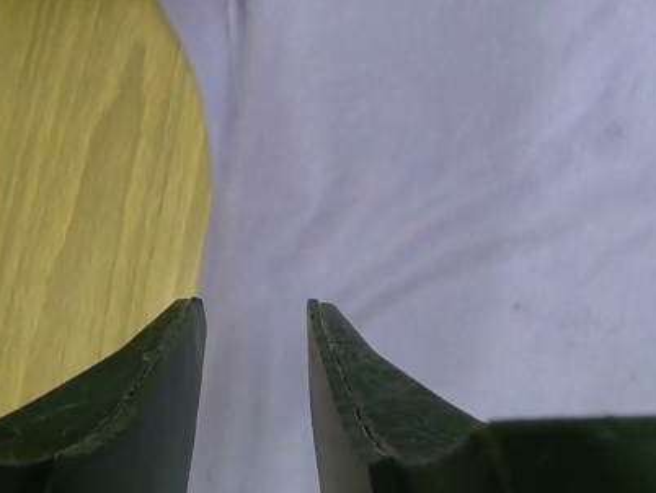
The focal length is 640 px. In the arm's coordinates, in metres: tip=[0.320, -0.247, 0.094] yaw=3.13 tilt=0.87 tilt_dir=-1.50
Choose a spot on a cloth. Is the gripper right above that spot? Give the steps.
Cloth: at (503, 137)
Where the gripper would land: (280, 285)
Gap right in the picture ≈ 0.072 m
Gap up in the picture ≈ 0.049 m
Picture right, in the arm's axes = (cos(yaw), sin(yaw)) = (cos(3.13), sin(3.13)) = (-1.000, 0.012)
Picture up, in the arm's axes = (-sin(yaw), cos(yaw)) = (-0.012, -1.000)
Move = gap right * picture right + gap up * picture up = 0.072 * (-1.000, 0.012) + 0.049 * (-0.012, -1.000) = (-0.073, -0.048) m
Goal = tip + move = (0.320, -0.247) + (-0.073, -0.048) = (0.247, -0.295) m
Distance to move = sqrt((-0.073)^2 + (-0.048)^2) = 0.087 m
Lined up (within 0.02 m)? 0.087 >= 0.02, so no
